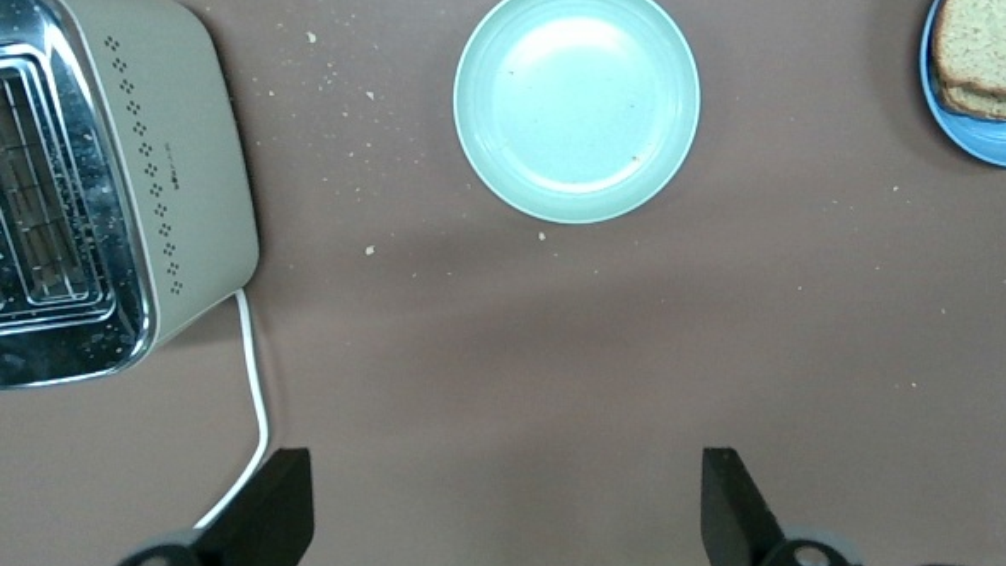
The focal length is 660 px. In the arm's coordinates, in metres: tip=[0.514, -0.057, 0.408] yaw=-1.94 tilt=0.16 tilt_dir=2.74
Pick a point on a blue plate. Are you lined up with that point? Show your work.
Blue plate: at (577, 92)
Spot straight below the gripper: (540, 168)
Gap right in the image ≈ 0.032 m
Gap up in the image ≈ 0.063 m
Image right, in the arm's axes = (cos(yaw), sin(yaw)) = (cos(-1.94), sin(-1.94)) = (-0.361, -0.933)
Image up, in the arm's axes = (-sin(yaw), cos(yaw)) = (0.933, -0.361)
Move = gap right × image right + gap up × image up = 0.032 × (-0.361, -0.933) + 0.063 × (0.933, -0.361) = (0.047, -0.053) m
New position = tip + move = (0.514, -0.057) + (0.047, -0.053) = (0.561, -0.110) m
Length of the move = √(0.047² + (-0.053)²) = 0.071 m
Lined up (within 0.02 m)? 0.071 ≥ 0.02, so no
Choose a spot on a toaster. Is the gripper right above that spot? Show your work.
Toaster: at (127, 208)
Spot straight below the gripper: (540, 168)
Gap right in the image ≈ -0.244 m
Gap up in the image ≈ 0.014 m, ignoring height (the point only appears below the landing spot because of the viewpoint)
Image right, in the arm's axes = (cos(yaw), sin(yaw)) = (cos(-1.94), sin(-1.94)) = (-0.361, -0.933)
Image up, in the arm's axes = (-sin(yaw), cos(yaw)) = (0.933, -0.361)
Move = gap right × image right + gap up × image up = -0.244 × (-0.361, -0.933) + 0.014 × (0.933, -0.361) = (0.101, 0.223) m
New position = tip + move = (0.514, -0.057) + (0.101, 0.223) = (0.615, 0.166) m
Length of the move = √(0.101² + 0.223²) = 0.245 m
Lined up (within 0.02 m)? 0.245 ≥ 0.02, so no
